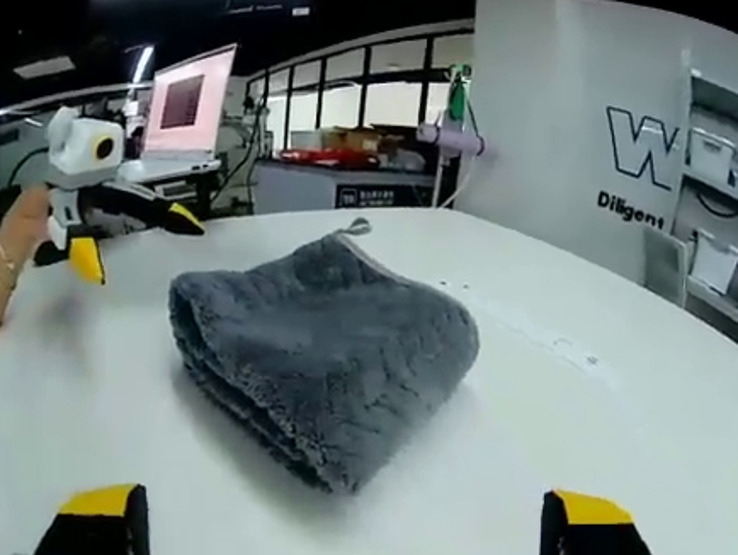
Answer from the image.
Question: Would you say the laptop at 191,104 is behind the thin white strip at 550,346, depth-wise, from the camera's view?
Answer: yes

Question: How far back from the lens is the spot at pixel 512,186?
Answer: 8.0 ft

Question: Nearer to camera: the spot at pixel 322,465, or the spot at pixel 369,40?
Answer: the spot at pixel 322,465

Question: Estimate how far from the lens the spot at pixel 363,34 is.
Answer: 12.0 ft

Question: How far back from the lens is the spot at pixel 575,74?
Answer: 6.3 ft

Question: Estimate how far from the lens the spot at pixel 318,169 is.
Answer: 7.2 ft

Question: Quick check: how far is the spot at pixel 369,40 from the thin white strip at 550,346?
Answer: 14.4 ft

